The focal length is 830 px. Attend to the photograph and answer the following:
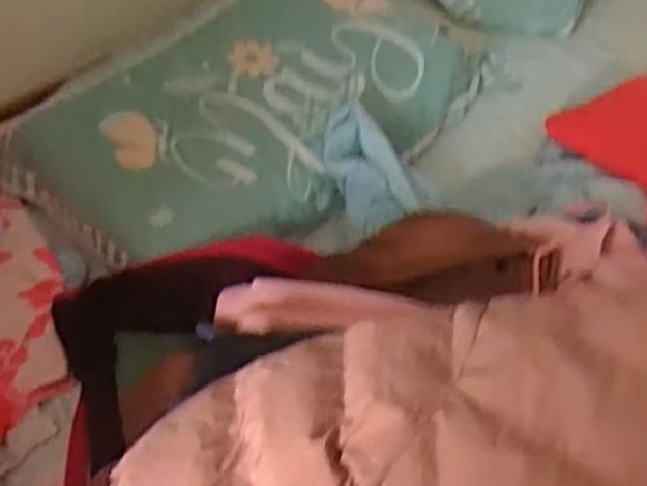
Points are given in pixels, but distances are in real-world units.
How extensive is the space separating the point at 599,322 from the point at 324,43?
28.70 inches

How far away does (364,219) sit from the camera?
44.46 inches

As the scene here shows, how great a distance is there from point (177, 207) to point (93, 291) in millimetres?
153

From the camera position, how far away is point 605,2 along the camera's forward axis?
4.596 ft

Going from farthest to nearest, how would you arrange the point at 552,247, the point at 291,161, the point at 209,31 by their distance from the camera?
the point at 209,31 → the point at 291,161 → the point at 552,247

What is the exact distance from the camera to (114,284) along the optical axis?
1.044 meters

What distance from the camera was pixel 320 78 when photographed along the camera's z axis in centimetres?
120.7

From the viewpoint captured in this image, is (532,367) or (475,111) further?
(475,111)

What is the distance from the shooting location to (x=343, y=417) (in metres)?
0.644

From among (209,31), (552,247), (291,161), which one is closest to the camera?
(552,247)

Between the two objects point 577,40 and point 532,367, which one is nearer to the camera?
point 532,367

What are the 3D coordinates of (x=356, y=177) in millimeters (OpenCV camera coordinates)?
(45, -88, 1129)

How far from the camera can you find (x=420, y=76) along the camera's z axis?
4.001 ft

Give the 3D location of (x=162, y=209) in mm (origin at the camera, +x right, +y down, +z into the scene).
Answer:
(-211, -43, 1095)

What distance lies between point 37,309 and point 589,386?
0.739m

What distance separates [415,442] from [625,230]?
398mm

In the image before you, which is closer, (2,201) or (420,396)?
(420,396)

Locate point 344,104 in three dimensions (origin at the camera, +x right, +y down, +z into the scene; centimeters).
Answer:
(3.0, -19.6, 118.9)

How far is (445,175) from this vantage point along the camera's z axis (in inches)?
46.99

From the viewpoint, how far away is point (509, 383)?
620mm

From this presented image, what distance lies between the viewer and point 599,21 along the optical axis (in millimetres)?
1374

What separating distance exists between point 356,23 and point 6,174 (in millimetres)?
547

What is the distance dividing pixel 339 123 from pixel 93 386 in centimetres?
46.5
